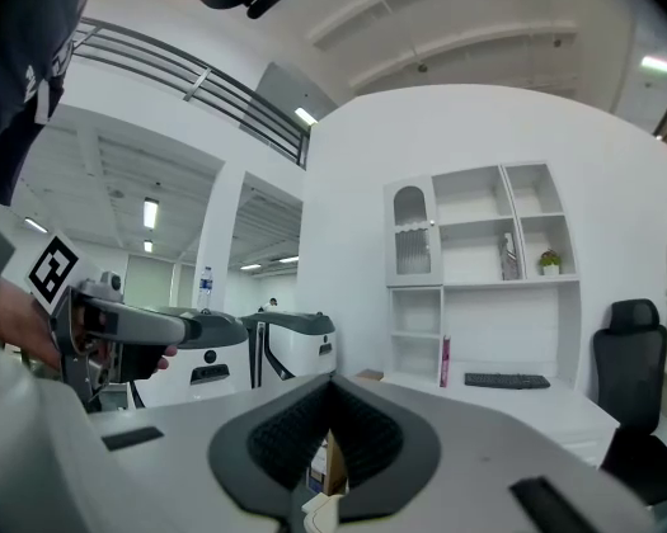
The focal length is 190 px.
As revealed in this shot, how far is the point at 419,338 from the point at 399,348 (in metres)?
0.157

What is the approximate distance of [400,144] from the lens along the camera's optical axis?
62.16 inches

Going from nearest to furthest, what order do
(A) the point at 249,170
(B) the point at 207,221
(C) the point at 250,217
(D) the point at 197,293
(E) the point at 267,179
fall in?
(D) the point at 197,293, (B) the point at 207,221, (A) the point at 249,170, (E) the point at 267,179, (C) the point at 250,217

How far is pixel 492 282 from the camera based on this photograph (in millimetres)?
784

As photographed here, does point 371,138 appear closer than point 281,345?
No

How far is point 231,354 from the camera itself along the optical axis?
0.739m

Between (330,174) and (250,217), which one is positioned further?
(250,217)

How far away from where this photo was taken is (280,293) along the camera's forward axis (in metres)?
5.257

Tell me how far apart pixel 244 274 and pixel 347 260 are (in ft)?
18.220

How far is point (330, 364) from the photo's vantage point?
132.4 cm

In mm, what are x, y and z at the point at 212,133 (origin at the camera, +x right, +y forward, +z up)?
(-1118, 1425, 1262)

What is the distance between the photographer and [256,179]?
74.20 inches

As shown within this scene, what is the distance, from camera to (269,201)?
8.721ft

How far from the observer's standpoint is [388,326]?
40.61 inches

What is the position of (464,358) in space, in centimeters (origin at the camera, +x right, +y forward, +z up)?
(82.1, 98.3, -56.4)

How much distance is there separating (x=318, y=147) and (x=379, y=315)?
7.500 feet

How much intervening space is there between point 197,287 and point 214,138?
137.5 centimetres

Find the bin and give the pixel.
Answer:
[319, 518]
